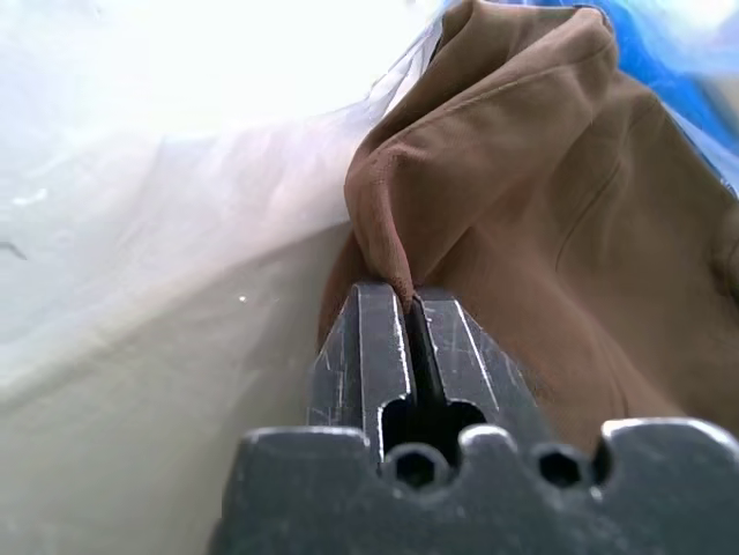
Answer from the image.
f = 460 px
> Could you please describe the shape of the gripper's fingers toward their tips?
Tapered, with angled sides
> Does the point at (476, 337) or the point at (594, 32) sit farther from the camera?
The point at (594, 32) is more distant.
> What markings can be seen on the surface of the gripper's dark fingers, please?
Light scratches and scuffs
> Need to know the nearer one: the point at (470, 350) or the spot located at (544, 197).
The point at (470, 350).
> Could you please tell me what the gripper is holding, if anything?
The gripper is pinching a fold of brown fabric between its jaws.
